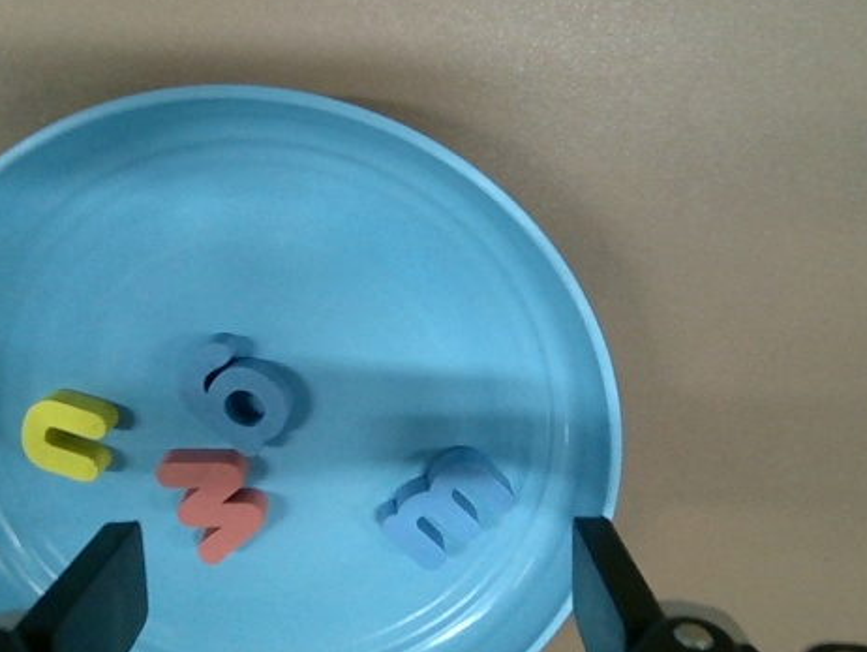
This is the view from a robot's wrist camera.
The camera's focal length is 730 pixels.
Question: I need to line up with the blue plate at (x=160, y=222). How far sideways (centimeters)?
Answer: 5.6 cm left

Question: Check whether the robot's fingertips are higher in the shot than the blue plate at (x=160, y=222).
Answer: no

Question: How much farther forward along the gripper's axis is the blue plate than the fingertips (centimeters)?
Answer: 4.1 cm

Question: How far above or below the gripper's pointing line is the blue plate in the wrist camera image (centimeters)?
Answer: 6.7 cm up

